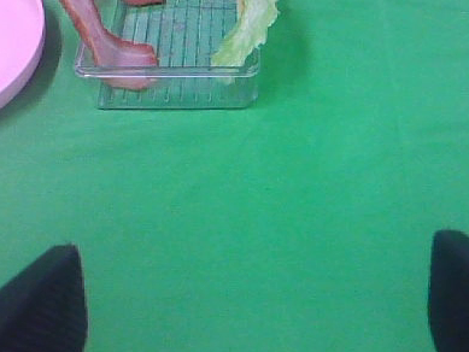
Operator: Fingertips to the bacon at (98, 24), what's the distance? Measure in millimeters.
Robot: approx 370 millimeters
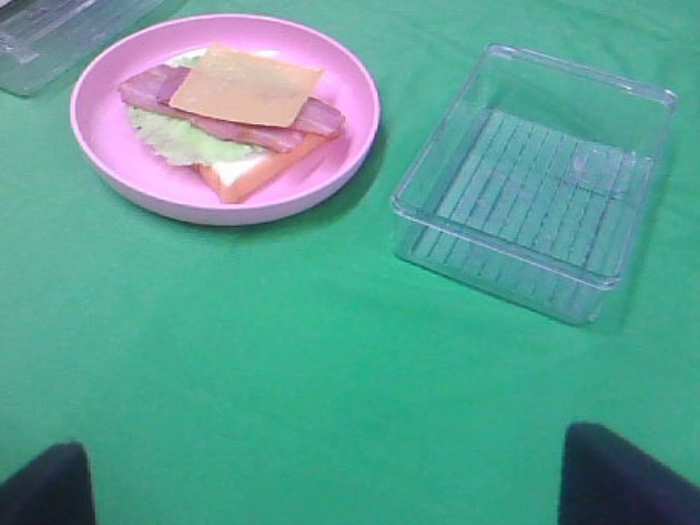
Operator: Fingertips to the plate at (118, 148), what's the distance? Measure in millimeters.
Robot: approx 427 millimeters
